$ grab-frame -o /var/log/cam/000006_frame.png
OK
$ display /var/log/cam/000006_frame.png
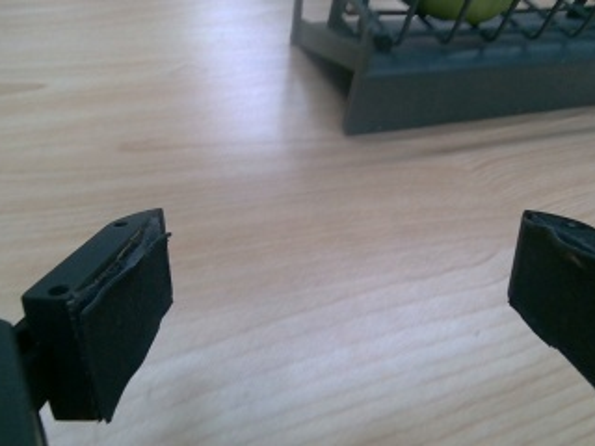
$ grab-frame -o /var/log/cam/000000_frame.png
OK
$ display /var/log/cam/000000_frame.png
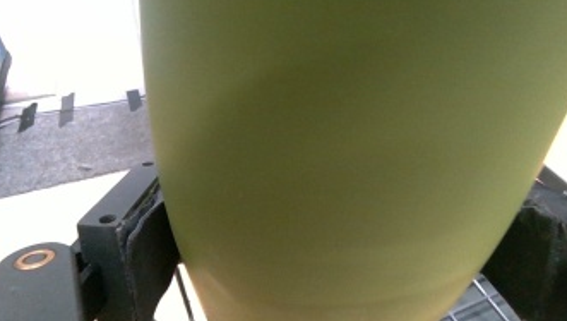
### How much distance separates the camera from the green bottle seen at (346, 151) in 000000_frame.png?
Maybe 50 mm.

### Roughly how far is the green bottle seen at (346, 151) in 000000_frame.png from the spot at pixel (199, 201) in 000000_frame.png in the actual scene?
About 27 mm.

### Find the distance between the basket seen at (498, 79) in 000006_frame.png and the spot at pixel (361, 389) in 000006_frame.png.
Just about 175 mm.

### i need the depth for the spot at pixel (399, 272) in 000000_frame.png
The spot at pixel (399, 272) in 000000_frame.png sits about 62 mm away.

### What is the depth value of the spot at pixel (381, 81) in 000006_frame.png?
About 189 mm.

